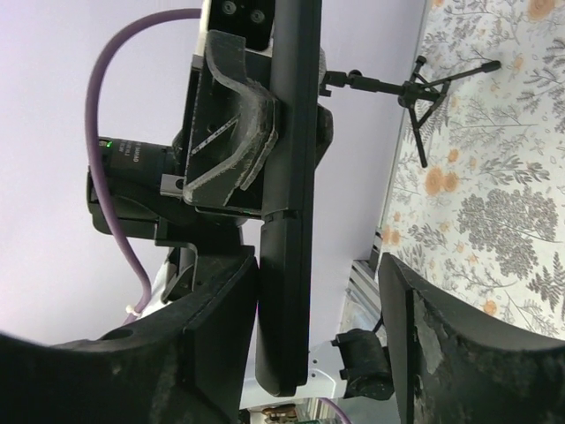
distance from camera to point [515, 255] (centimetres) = 41.7
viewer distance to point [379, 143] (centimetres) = 77.9
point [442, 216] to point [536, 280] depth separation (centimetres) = 16.4
